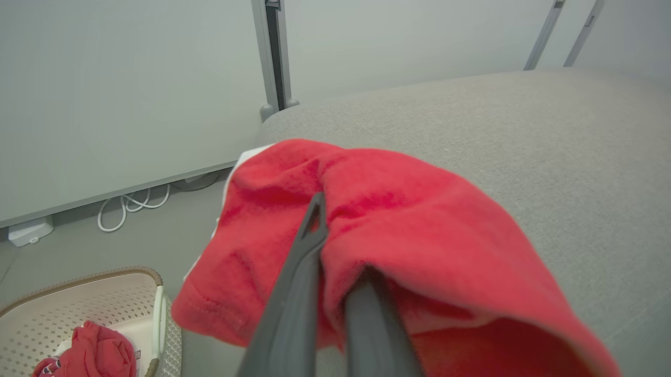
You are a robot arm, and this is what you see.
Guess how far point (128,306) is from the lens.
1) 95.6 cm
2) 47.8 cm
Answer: 2
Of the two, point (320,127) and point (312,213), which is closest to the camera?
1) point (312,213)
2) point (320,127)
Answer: 1
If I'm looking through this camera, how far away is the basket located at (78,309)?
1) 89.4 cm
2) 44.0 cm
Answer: 2
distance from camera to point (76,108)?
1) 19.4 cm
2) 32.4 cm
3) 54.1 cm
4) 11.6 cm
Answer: 3
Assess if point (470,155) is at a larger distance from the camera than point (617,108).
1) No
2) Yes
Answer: 1
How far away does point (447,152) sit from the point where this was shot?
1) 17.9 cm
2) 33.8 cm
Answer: 2
